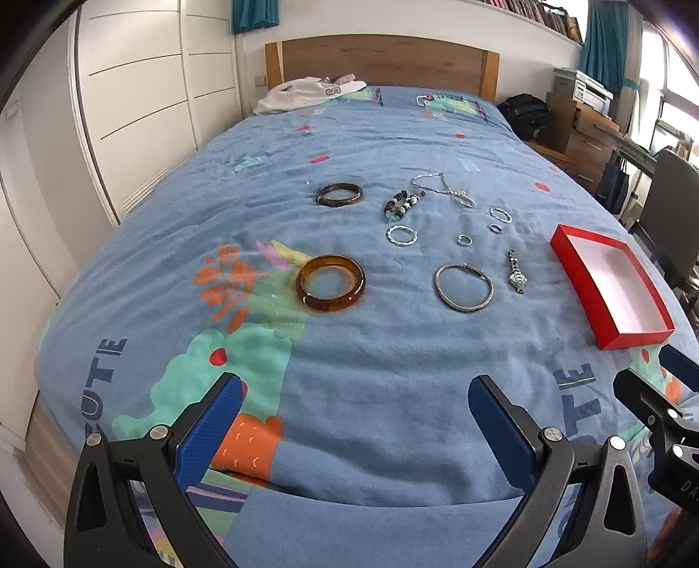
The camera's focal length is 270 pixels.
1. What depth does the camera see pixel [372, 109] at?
101.3 centimeters
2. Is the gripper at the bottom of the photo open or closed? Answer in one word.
Open
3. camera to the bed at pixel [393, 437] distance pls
18.8 centimeters
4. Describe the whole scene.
A bedroom is seen from the foot of a bed with a blue patterned cover and a wooden headboard. Bracelets, rings, a watch and other jewellery are spread out on the bed, near an open box with red sides. White wardrobe doors are on the left, and a chair, a wooden cabinet and a printer are on the right.
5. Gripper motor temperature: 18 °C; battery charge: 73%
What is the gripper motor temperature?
The gripper motor temperature is 18 °C.
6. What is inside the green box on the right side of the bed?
The box is red and white, and it's empty.
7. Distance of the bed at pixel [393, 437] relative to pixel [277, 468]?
9.3 centimeters
